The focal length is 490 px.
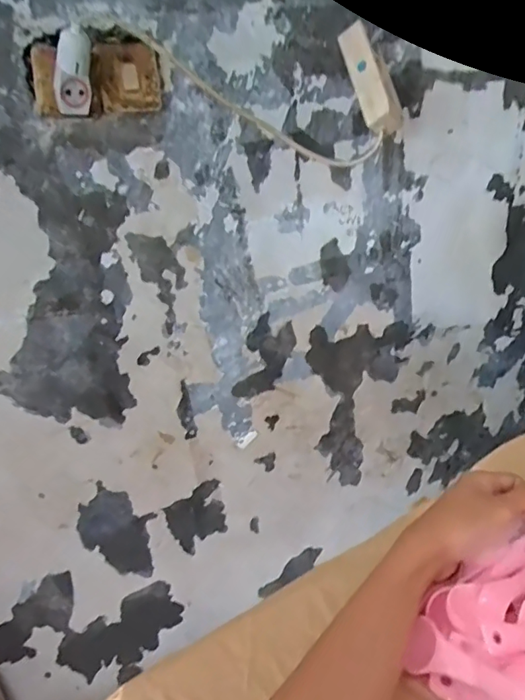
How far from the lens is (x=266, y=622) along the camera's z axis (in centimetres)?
38.8

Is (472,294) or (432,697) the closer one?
(432,697)

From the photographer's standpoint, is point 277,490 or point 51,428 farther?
point 277,490

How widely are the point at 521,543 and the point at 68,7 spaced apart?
75.8cm

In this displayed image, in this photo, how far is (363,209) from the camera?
0.85 meters

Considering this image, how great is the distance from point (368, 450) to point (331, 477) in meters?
0.10

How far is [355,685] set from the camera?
0.948ft

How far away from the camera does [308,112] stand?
0.76 metres

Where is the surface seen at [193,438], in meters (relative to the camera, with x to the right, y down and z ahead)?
(-0.127, 0.162, 0.901)

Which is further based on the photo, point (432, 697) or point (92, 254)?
point (92, 254)

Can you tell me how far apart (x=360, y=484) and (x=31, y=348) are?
74.0cm

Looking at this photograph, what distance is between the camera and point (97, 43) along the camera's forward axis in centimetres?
61.8

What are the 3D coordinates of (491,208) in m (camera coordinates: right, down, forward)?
(0.448, -0.277, 0.961)

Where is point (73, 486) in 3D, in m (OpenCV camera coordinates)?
(-0.323, 0.233, 0.839)

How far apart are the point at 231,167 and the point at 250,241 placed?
0.12 m

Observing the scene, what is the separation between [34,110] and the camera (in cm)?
62.1

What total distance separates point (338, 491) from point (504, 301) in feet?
1.80

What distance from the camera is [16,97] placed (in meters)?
0.63

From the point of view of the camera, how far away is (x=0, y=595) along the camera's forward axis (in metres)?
0.85

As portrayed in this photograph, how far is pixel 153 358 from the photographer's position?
80.9cm

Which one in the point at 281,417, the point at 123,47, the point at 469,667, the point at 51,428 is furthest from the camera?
the point at 281,417

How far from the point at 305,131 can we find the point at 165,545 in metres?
0.79

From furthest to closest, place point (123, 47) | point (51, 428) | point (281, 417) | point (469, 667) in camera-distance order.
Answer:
point (281, 417) > point (51, 428) > point (123, 47) > point (469, 667)
